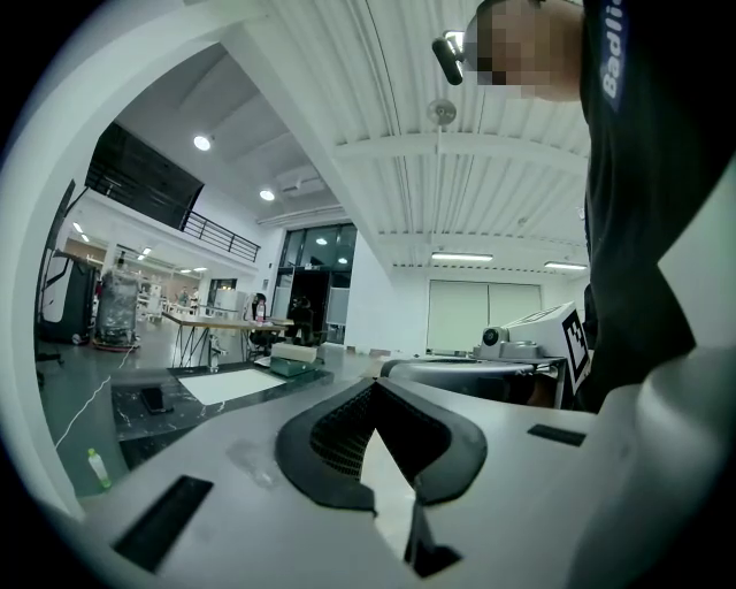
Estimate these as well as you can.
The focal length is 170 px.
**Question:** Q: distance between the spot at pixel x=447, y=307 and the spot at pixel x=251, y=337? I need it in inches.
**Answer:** around 194.3in

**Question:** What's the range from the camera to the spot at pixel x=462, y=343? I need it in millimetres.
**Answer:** around 4616mm

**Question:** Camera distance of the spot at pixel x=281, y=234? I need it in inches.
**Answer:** around 251.4in

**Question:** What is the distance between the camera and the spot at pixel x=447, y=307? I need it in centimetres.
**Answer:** around 489.8cm

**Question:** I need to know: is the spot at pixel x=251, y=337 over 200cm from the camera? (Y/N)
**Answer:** Y

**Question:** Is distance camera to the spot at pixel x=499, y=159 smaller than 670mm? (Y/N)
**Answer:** N

